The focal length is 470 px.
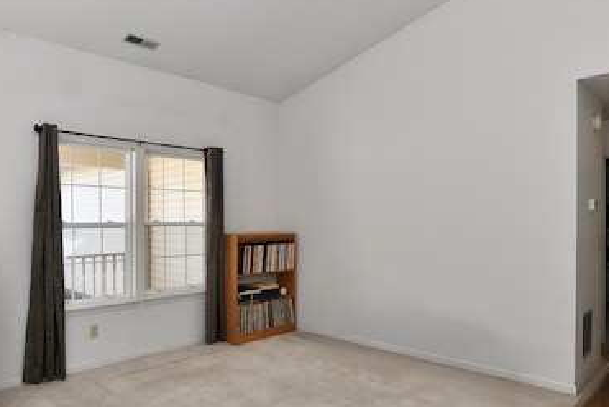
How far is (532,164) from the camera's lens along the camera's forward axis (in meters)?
3.84

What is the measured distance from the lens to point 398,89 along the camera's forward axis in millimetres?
4518

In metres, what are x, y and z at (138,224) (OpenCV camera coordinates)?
(-1.46, 0.18, 3.96)

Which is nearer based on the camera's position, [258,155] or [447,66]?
[447,66]

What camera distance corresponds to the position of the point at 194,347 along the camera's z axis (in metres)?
4.32

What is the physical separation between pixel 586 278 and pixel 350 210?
6.36 feet

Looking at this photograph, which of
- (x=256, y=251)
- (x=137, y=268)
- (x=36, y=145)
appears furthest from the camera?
(x=256, y=251)

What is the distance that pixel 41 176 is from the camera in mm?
3217

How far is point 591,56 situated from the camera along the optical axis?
3.62 meters

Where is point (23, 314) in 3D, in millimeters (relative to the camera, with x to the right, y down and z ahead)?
(-2079, 820, 3159)

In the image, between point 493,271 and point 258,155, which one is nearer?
point 493,271

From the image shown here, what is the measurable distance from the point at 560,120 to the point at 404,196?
4.16 feet

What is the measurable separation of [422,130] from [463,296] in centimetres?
145

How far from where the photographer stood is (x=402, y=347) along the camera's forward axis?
14.5ft

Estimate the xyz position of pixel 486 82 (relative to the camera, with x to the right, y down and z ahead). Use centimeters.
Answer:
(138, -93, 405)

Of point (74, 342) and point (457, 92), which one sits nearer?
point (74, 342)

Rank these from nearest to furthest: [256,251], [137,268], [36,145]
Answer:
[36,145]
[137,268]
[256,251]

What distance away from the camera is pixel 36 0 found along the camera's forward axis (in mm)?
2955

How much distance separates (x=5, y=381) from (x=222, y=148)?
281 cm

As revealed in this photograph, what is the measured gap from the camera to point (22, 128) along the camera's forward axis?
127 inches

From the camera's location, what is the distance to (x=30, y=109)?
10.7ft

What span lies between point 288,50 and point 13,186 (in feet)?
8.54

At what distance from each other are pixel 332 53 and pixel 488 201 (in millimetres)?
1920
